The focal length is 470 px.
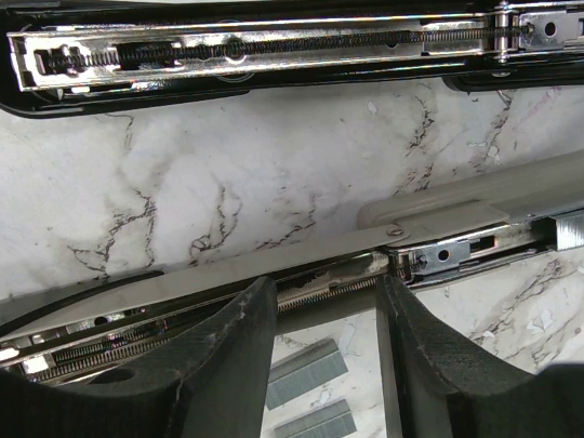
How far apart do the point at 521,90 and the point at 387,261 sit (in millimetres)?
88

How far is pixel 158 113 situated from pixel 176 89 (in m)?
0.028

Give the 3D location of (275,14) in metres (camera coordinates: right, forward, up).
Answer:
(-0.004, 0.126, 0.054)

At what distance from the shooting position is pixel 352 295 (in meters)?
0.156

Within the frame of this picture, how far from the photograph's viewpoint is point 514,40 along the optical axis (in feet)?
0.455

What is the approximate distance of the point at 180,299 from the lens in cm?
14.5

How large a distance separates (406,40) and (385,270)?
7.3 cm

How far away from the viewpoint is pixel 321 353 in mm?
188

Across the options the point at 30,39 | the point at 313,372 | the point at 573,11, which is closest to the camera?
the point at 30,39

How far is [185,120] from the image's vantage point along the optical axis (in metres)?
0.155

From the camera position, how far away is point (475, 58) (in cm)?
14.1

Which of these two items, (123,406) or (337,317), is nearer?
(123,406)

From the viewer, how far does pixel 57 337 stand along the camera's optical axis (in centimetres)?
14.1

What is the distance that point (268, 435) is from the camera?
201mm

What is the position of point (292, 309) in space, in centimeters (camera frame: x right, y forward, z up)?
(0.1, 15.5, -3.0)

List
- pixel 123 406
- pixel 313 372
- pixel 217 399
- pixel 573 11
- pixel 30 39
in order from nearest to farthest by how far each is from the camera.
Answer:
pixel 123 406
pixel 217 399
pixel 30 39
pixel 573 11
pixel 313 372

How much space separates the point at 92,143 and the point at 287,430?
137mm

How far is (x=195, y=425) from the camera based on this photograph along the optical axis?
0.068m

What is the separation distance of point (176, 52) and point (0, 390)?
0.345ft

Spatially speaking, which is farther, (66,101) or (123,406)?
(66,101)

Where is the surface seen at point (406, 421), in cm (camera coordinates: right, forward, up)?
(2.1, 8.3, -3.7)

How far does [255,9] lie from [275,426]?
0.162 metres
